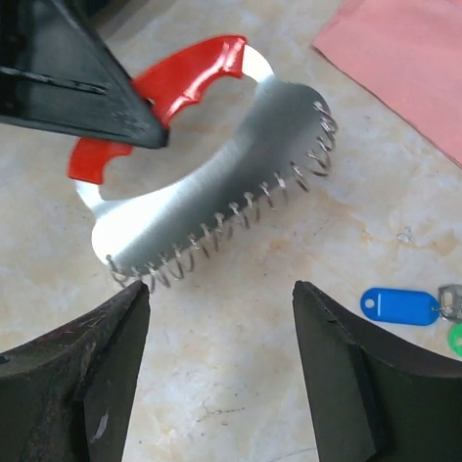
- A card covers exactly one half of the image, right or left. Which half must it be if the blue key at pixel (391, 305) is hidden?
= right
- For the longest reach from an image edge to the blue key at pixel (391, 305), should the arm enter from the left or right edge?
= left
